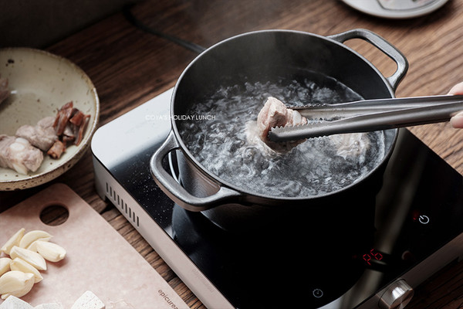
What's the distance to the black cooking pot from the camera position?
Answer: The black cooking pot sits 0.874 m from the camera.
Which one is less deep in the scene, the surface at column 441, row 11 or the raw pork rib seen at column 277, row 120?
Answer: Comparing how far the surface at column 441, row 11 and the raw pork rib seen at column 277, row 120 are from the camera, the nearer is the raw pork rib seen at column 277, row 120.
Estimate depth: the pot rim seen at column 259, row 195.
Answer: In camera coordinates, the pot rim seen at column 259, row 195 has a depth of 0.697 m.
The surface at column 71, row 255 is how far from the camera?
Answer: Relative to the camera, the surface at column 71, row 255 sits at a depth of 0.819 m.
